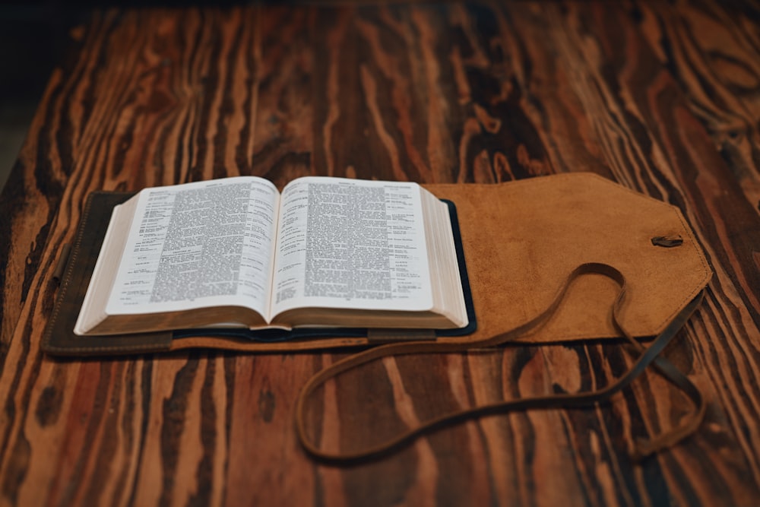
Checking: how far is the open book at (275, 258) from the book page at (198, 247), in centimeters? I'd say 6.2 centimeters.
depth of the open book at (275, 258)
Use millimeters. Somewhere near 828 millimeters.
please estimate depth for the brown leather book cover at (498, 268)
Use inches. 34.3 inches.
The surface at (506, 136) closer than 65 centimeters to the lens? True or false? false
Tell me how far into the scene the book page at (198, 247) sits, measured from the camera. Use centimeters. Maybe 82.6 centimeters.
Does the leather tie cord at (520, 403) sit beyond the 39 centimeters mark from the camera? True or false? true
